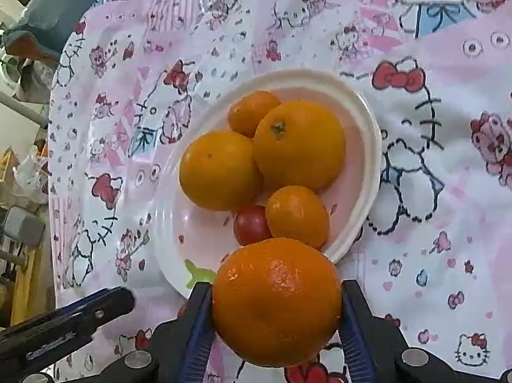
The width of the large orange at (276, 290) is 1.6 inches.
